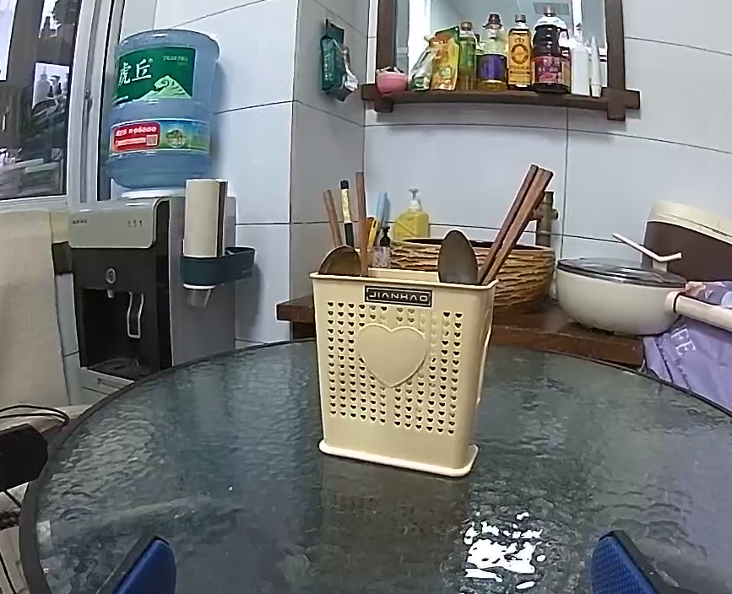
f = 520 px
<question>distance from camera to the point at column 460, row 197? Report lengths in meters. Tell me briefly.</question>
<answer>Somewhere near 1.457 metres.</answer>
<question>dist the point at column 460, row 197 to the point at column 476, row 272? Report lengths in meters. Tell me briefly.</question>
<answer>Just about 1.096 metres.</answer>
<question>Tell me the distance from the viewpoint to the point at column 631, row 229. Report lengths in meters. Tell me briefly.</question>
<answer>Roughly 1.275 metres from the viewpoint.</answer>
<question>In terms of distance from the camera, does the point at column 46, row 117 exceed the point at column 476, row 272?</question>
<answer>Yes.</answer>
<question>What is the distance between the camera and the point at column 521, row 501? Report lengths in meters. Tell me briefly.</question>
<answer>Estimated at 0.363 metres.</answer>
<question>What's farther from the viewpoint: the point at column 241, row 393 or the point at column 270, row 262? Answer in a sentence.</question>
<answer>The point at column 270, row 262, it's more distant.</answer>
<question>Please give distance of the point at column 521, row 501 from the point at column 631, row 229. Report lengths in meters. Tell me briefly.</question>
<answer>roughly 1.144 metres</answer>
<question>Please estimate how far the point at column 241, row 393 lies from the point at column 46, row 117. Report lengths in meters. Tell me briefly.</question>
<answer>About 1.074 metres, straight-line.</answer>
